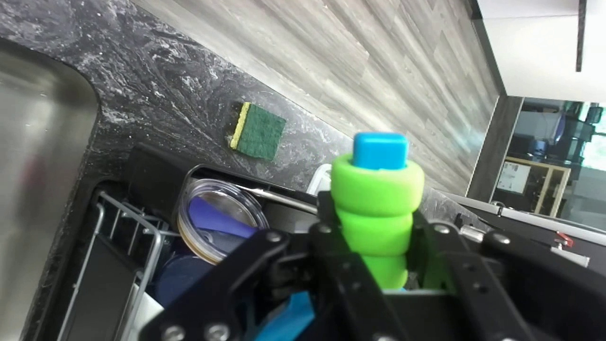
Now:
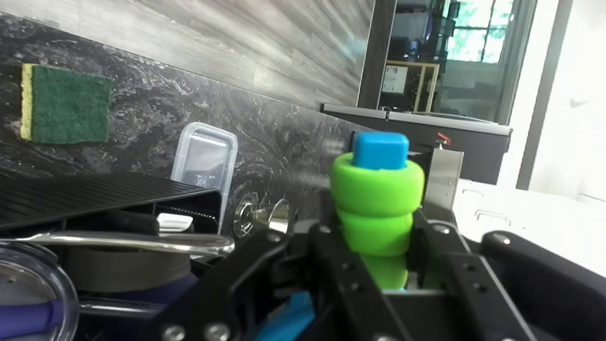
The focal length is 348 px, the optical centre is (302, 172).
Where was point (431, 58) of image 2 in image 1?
[561, 161]
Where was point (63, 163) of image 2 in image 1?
[244, 170]
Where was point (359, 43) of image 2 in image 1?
[476, 135]
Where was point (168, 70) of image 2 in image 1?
[319, 122]
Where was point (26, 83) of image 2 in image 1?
[243, 113]
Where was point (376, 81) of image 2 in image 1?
[491, 175]
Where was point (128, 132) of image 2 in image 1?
[284, 160]
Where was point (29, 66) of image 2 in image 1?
[248, 103]
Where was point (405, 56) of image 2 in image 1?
[529, 155]
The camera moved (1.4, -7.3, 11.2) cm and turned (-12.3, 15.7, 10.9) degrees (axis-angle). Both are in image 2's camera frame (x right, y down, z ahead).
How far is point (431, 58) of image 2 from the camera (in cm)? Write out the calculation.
In image 1: (561, 161)
Lens distortion: small
With the camera's turn undone = (561, 161) rotated by (12.3, -15.7, -10.9) degrees = (430, 56)
Shift in y = 56 - 58 = -2 px, too small to triangulate
Depth by eye ≈ 465.6 cm
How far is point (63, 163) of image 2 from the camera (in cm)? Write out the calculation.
In image 1: (244, 170)
Lens distortion: small
With the camera's turn undone = (244, 170) rotated by (12.3, -15.7, -10.9) degrees = (129, 113)
Shift in x = 129 - 63 = 66 px
Pixels from centre = 129 - 302 = -173 px
Depth = (focal length × move right - pixels from centre × move ahead) / shift = (348 × 1.4 - (-173) × 11.2) / 66 = (487.2 - (-1937.6)) / 66 = 2424.8 / 66 = 36.7 cm
